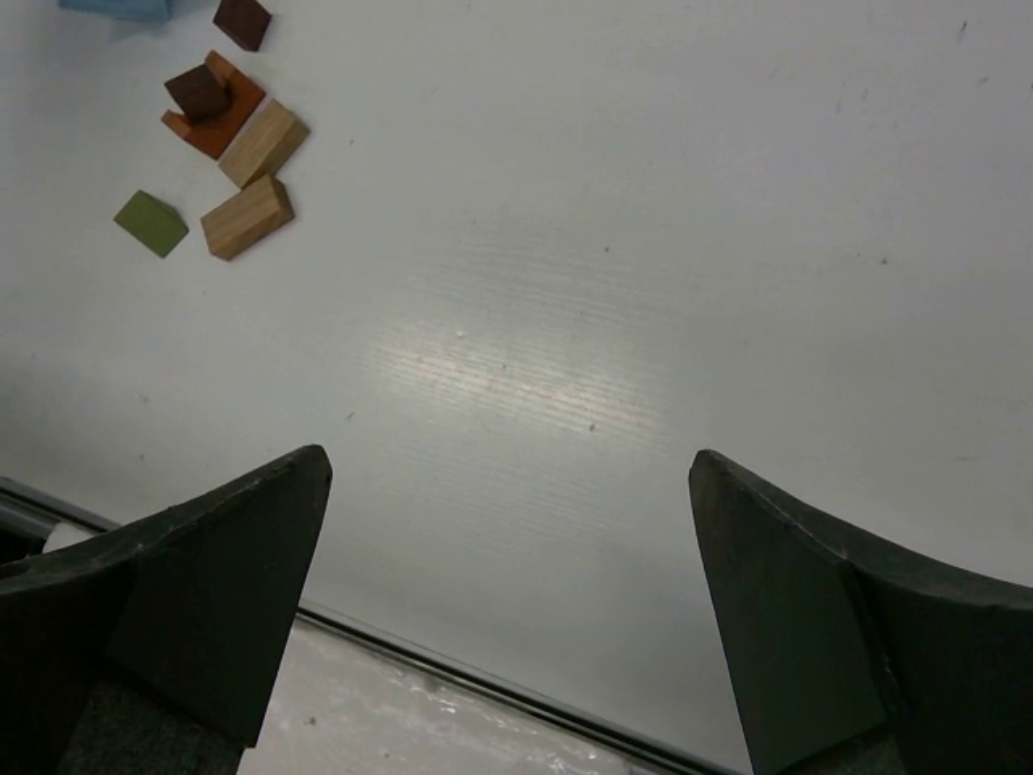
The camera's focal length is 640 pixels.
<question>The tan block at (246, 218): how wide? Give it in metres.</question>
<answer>0.033 metres.</answer>
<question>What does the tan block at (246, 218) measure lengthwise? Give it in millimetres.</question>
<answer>62 millimetres.</answer>
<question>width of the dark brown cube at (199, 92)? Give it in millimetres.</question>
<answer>30 millimetres.</answer>
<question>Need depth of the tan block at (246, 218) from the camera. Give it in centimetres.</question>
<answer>40.6 centimetres.</answer>
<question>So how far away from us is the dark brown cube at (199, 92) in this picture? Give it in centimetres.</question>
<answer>40.4 centimetres.</answer>
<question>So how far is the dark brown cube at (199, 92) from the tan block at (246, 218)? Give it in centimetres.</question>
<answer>8.7 centimetres.</answer>
